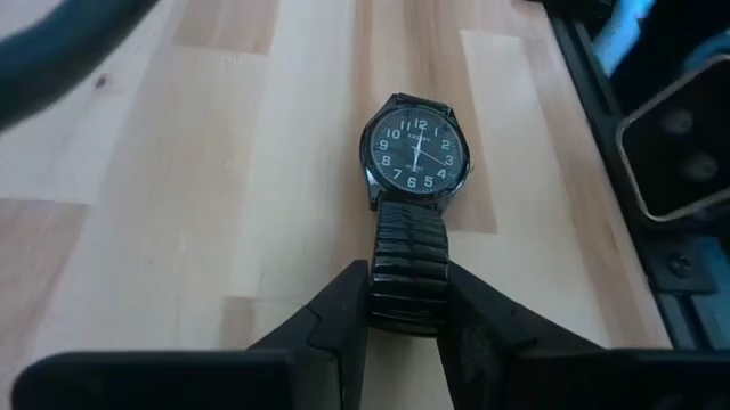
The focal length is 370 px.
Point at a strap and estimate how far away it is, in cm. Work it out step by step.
Pixel: (408, 269)
Edges: (372, 265), (447, 271)
Apparent span = √((447 − 372)² + (271 − 265)²) = 75 px
Actual span ≈ 1.9 cm
Distance from the camera = focal length × actual span ÷ apparent span = 370 × 1.9 ÷ 75 = 9.4 cm
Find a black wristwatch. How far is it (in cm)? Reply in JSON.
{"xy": [414, 149], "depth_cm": 11.8}
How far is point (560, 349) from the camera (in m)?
0.058
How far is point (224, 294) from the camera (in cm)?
10.4
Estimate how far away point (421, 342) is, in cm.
10.7
